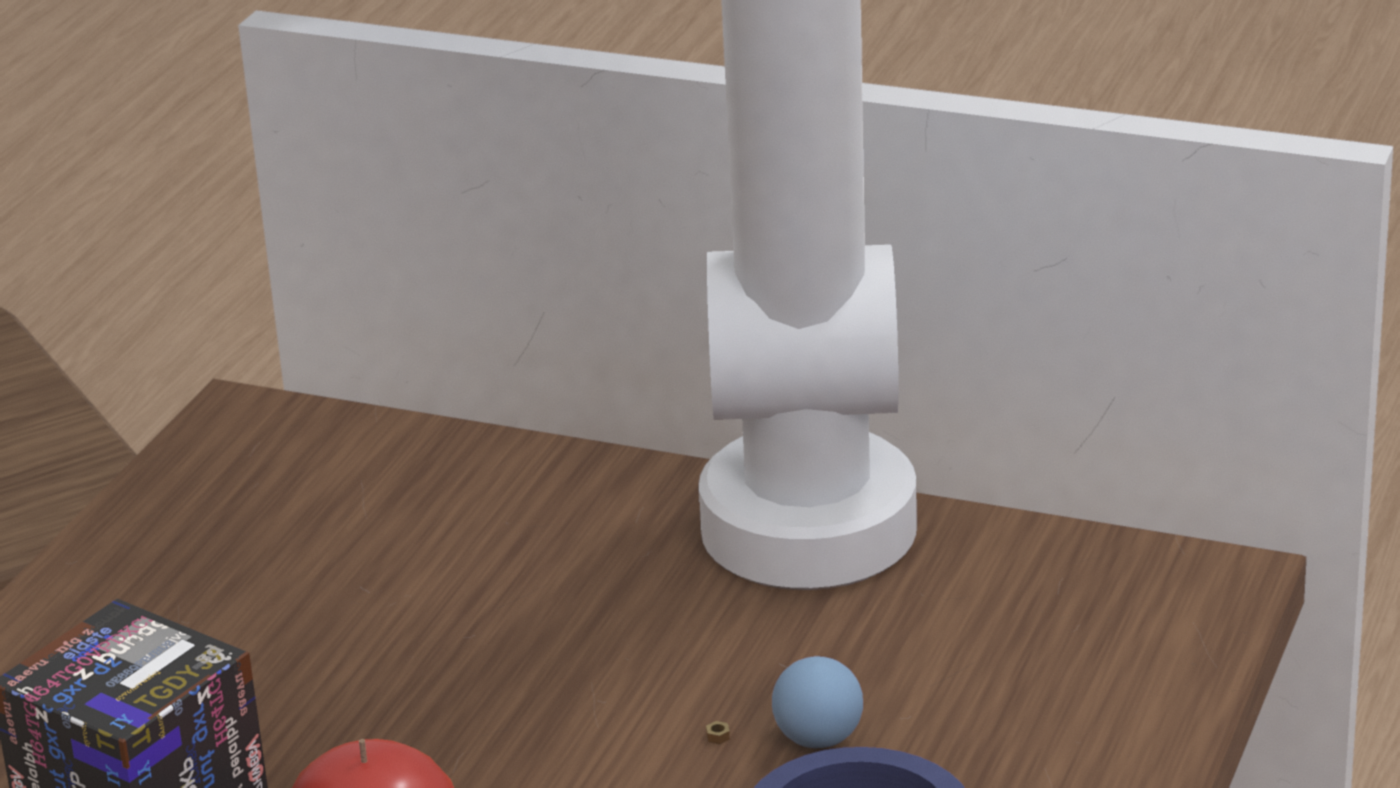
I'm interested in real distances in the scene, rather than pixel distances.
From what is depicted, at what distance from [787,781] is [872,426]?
37.4cm

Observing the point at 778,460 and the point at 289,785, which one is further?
the point at 778,460

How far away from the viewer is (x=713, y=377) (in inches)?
59.57

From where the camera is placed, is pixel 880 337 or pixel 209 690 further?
pixel 880 337

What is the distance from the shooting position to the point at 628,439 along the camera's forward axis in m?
1.80

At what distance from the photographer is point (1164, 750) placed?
4.726 ft

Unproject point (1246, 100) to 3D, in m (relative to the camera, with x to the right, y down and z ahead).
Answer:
(0.665, -0.357, 4.044)

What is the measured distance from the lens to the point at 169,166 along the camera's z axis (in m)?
4.02

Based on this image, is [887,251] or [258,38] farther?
[258,38]

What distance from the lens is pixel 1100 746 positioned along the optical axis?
1445mm

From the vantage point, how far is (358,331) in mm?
1828

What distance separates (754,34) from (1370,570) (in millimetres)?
1858

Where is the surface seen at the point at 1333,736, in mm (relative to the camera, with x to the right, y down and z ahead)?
(328, 178, 1723)

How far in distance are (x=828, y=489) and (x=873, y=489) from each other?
26mm

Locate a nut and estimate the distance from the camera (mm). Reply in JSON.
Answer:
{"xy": [717, 732], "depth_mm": 1466}

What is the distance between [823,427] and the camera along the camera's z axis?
5.049 ft

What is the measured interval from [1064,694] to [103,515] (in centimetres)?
49.3

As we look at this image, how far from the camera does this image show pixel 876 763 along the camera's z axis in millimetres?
1403
